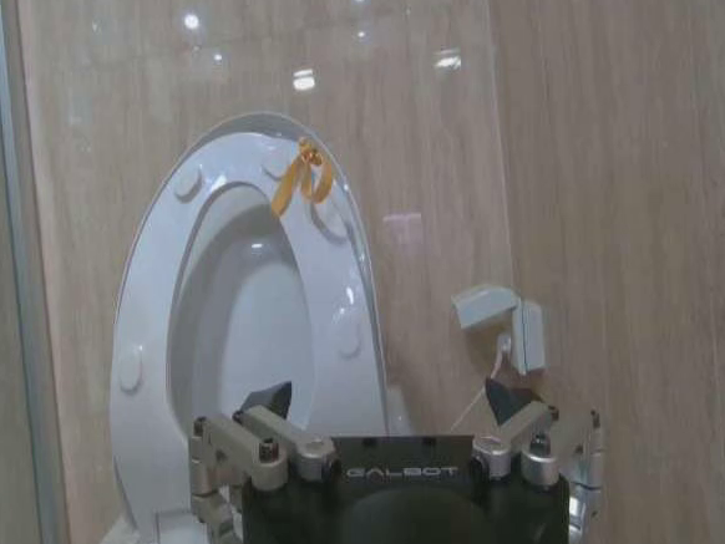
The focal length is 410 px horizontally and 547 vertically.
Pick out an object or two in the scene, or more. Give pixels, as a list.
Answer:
- raised lid (241, 126)

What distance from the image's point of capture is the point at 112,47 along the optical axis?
0.930 meters

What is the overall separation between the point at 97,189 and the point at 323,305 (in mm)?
720

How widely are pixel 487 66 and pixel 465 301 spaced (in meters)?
0.419

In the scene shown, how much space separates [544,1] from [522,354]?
1.552 ft

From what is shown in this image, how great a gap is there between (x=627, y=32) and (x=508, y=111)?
0.424 meters

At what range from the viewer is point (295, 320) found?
0.632 meters

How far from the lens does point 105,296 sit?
92.8cm

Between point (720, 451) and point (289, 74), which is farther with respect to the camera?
point (289, 74)

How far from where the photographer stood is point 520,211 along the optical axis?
85.2 cm

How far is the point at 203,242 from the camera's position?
0.598m

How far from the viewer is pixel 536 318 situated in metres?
0.729

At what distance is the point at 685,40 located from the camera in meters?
0.362

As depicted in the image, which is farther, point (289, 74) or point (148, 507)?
point (289, 74)

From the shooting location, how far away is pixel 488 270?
2.827ft

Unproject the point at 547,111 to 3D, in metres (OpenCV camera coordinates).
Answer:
(0.320, -0.209, 0.680)

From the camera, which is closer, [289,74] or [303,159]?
[303,159]

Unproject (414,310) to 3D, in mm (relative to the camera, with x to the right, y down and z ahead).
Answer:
(113, 63, 876)
